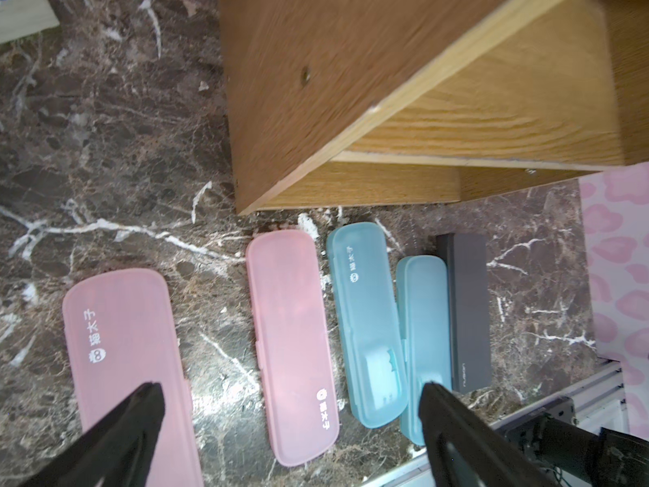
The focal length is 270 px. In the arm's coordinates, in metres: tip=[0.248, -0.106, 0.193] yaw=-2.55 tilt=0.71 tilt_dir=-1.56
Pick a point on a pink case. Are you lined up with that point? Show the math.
Pink case: pixel (119, 323)
Where the gripper would land, going straight down: (209, 318)
Error right in the image ≈ -0.072 m
Error up in the image ≈ 0.004 m
Image right, in the arm's axes = (cos(yaw), sin(yaw)) = (cos(-2.55), sin(-2.55)) = (-0.830, -0.558)
Image up, in the arm's axes = (-sin(yaw), cos(yaw)) = (0.558, -0.830)
Move = error right × image right + error up × image up = -0.072 × (-0.830, -0.558) + 0.004 × (0.558, -0.830) = (0.062, 0.037) m
Goal = tip + move = (0.248, -0.106) + (0.062, 0.037) = (0.310, -0.069) m
Distance to move = √(0.062² + 0.037²) = 0.072 m
Lined up (within 0.02 m)? 0.072 ≥ 0.02, so no
